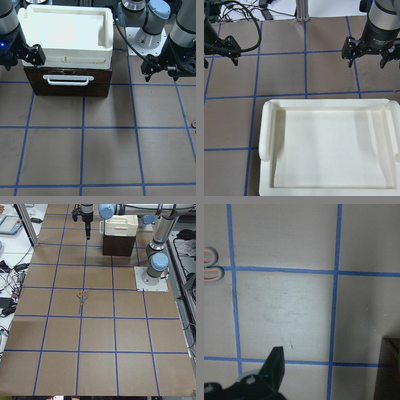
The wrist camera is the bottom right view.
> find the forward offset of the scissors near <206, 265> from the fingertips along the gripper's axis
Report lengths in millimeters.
~284mm.
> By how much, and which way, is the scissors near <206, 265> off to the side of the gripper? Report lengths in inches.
11.6in to the left.
